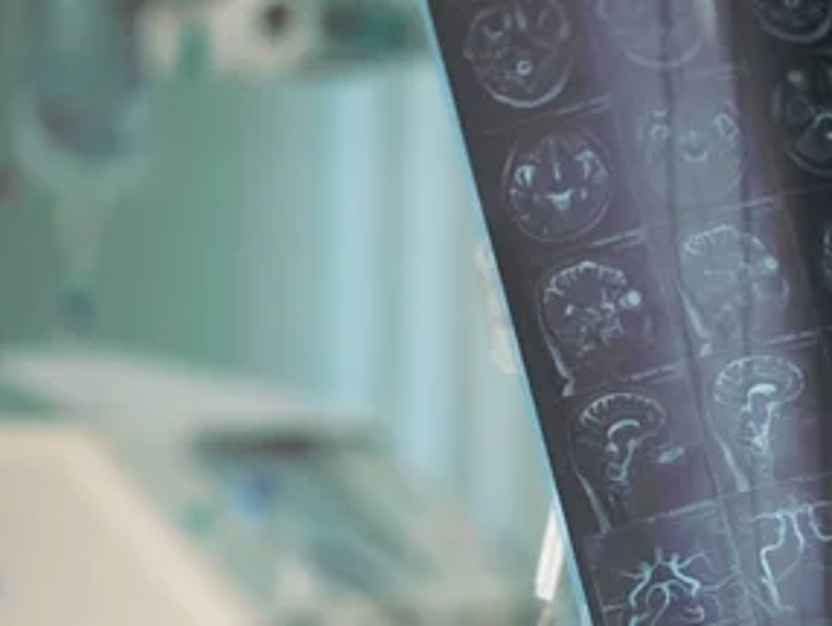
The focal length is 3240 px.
1. How far does the camera sit from the machine display screen at x=318, y=510? Round it. Reply in plain English.
In camera coordinates, the machine display screen at x=318, y=510 has a depth of 2.4 m.
